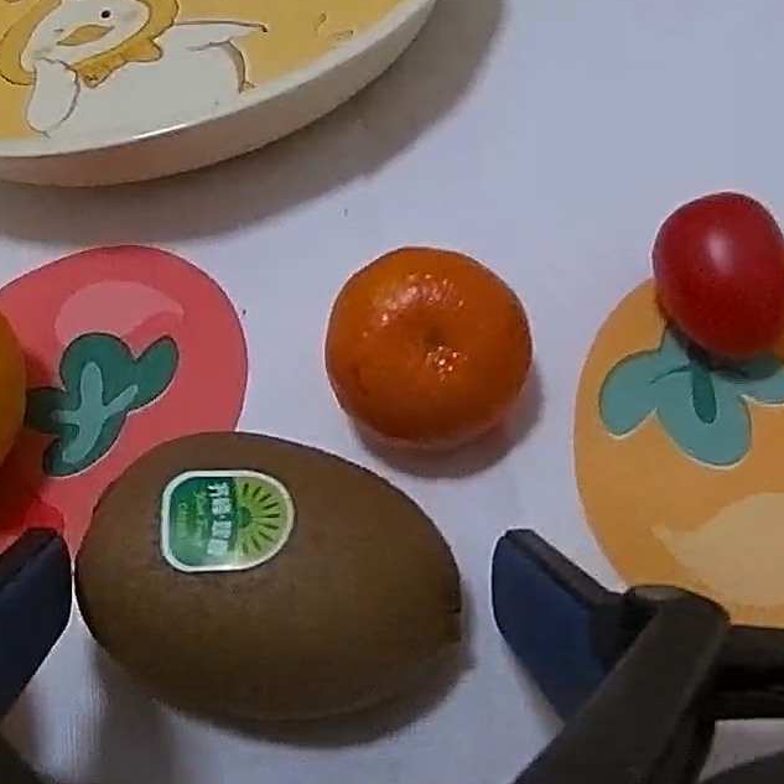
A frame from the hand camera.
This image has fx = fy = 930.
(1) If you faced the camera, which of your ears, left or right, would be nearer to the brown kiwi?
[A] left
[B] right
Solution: [B] right
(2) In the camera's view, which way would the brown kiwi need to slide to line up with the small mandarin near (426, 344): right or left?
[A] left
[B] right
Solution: [B] right
